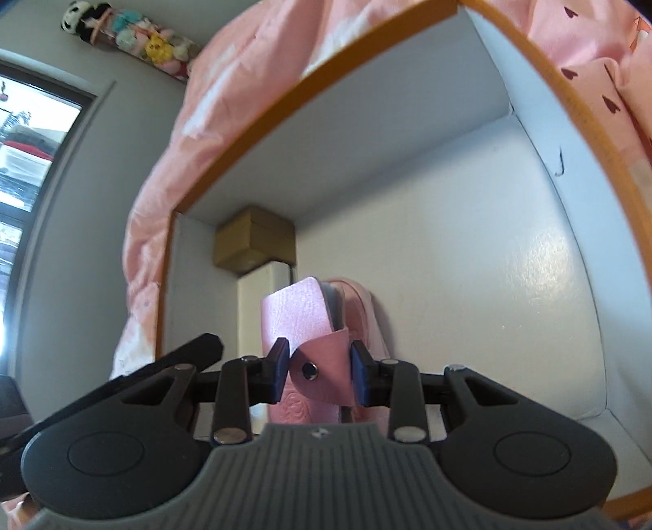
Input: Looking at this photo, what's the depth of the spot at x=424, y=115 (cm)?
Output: 18.2 cm
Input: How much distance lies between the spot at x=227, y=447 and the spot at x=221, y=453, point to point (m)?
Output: 0.002 m
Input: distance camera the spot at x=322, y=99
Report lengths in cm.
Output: 16.9 cm
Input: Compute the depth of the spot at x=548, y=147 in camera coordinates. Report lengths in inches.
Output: 4.8 in
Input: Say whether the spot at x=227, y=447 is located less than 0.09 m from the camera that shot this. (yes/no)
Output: yes
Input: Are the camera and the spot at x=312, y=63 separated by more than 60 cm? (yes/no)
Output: no
